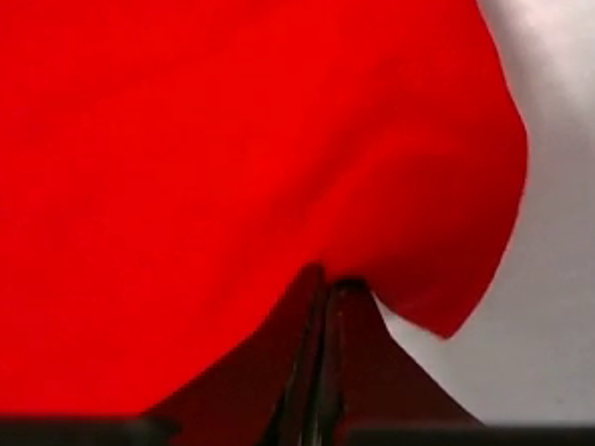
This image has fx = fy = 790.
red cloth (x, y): (125, 47)
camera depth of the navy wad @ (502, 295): Navy wad not visible.
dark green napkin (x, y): Not visible.
